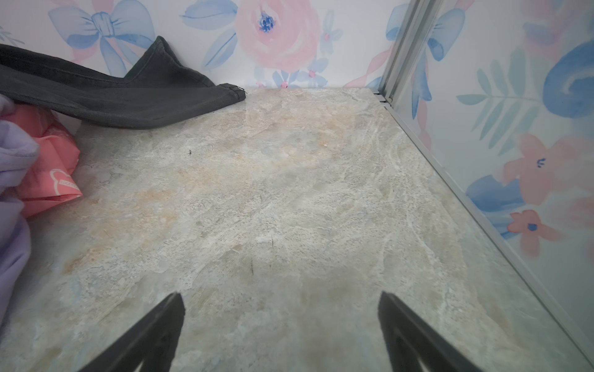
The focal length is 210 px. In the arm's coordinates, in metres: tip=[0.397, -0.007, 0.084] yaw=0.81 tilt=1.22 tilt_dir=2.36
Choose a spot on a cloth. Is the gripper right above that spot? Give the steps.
Cloth: at (164, 93)
Where the gripper would land: (274, 337)
Gap right in the image ≈ -0.183 m
Gap up in the image ≈ 0.307 m
Image right, in the arm's axes = (cos(yaw), sin(yaw)) = (cos(0.81), sin(0.81)) = (0.689, 0.724)
Image up, in the arm's axes = (-sin(yaw), cos(yaw)) = (-0.724, 0.689)
Move = gap right × image right + gap up × image up = -0.183 × (0.689, 0.724) + 0.307 × (-0.724, 0.689) = (-0.348, 0.079) m
Target = tip + move = (0.397, -0.007) + (-0.348, 0.079) = (0.049, 0.072) m
Distance to move = √((-0.348)² + 0.079²) = 0.357 m
Lined up (within 0.02 m)? 0.357 ≥ 0.02, so no
